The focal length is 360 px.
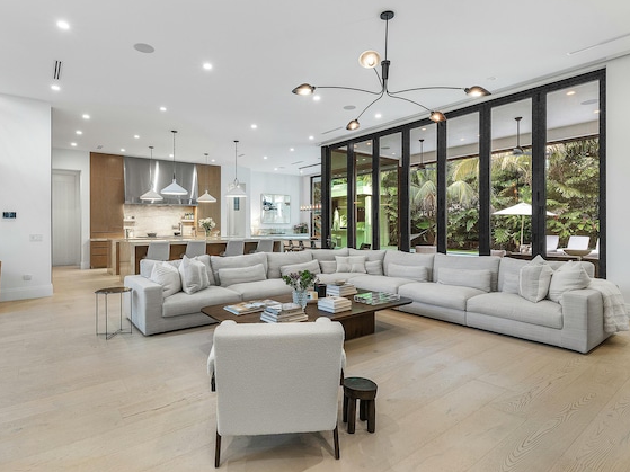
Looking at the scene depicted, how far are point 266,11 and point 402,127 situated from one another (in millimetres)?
4323

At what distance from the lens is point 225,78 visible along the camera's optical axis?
515 centimetres

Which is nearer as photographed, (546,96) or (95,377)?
(95,377)

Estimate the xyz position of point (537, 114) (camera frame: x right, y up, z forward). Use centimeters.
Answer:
(329, 181, 553)

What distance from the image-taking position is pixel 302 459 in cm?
194

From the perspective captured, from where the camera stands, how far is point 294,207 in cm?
1466

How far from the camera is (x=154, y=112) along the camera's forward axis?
6569 millimetres

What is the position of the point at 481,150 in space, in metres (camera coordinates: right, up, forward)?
(2.74, 1.41, 6.08)

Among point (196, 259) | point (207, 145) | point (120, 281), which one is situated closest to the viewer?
point (196, 259)

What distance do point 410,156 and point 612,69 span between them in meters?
3.14

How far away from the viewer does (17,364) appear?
3.12 meters

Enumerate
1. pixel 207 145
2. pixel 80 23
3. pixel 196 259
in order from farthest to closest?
pixel 207 145, pixel 196 259, pixel 80 23

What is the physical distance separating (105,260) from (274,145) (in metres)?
5.62

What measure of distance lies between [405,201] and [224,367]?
6.13 m

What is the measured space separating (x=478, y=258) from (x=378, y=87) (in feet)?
9.59

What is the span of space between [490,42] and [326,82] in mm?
2155

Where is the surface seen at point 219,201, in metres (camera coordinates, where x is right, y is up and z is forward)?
(-3.25, 1.18, 12.11)

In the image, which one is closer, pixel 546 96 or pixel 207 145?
pixel 546 96

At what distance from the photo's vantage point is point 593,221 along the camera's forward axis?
5.37 metres

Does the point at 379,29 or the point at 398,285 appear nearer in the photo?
the point at 379,29

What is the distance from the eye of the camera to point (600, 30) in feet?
13.4

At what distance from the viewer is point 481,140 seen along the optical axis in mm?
6079

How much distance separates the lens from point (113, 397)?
8.44 feet
